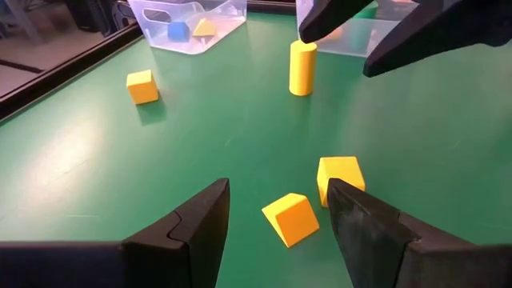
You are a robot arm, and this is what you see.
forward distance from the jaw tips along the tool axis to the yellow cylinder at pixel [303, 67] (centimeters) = 22.3
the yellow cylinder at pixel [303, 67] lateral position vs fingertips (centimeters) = right: 4.3
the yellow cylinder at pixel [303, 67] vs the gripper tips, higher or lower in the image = higher
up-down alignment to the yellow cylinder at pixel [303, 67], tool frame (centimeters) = up: 3.9
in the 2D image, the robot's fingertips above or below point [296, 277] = above
